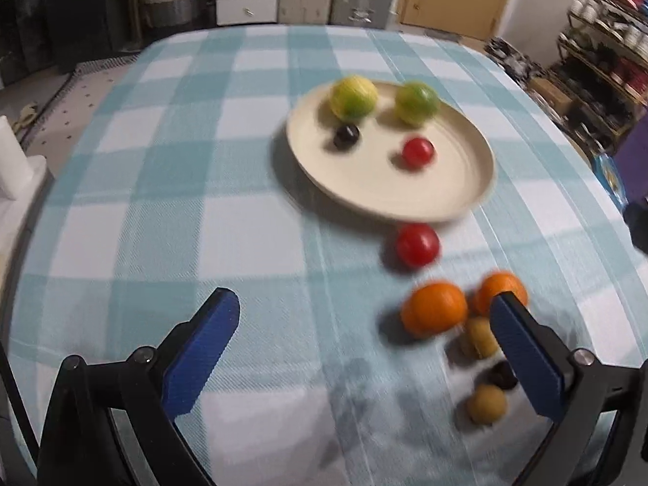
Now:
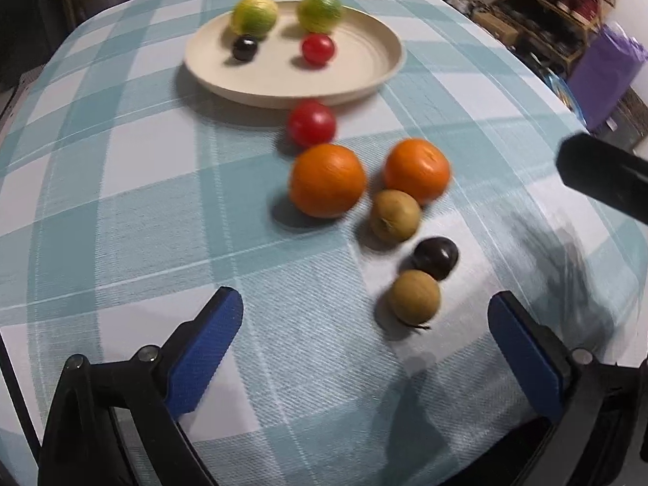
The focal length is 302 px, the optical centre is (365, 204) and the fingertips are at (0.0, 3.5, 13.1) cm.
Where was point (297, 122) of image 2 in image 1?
[406, 242]
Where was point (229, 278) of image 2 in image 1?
[341, 382]
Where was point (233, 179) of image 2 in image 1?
[341, 288]
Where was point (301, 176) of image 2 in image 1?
[416, 308]
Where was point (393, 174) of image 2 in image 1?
[484, 305]
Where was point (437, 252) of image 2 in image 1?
[509, 374]
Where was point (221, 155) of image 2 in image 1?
[327, 259]
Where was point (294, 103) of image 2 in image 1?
[403, 221]
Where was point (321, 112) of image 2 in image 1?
[428, 236]
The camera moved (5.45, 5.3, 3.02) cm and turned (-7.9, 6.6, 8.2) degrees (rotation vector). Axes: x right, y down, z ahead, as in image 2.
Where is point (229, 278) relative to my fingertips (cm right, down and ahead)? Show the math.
In image 1: (341, 382)
Lens distortion: too large to triangulate
Depth by eye ≈ 15.5 cm
Right of the camera ≈ -7.6 cm
Down from the camera ≈ 4.2 cm
Offset = (right, down, depth) − fingertips = (-7.6, 4.2, 15.5) − (0.0, 3.5, 13.1) = (-7.6, 0.7, 2.4) cm
Would closing now pinch that exact spot? no
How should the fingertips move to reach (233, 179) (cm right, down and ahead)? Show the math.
In image 1: (341, 288)
Lens distortion: too large to triangulate
Depth by eye ≈ 19.2 cm
Right of the camera ≈ -9.0 cm
Down from the camera ≈ -1.7 cm
Offset = (right, down, depth) − fingertips = (-9.0, -1.7, 19.2) − (0.0, 3.5, 13.1) = (-9.0, -5.2, 6.1) cm
Would closing now pinch that exact spot? no
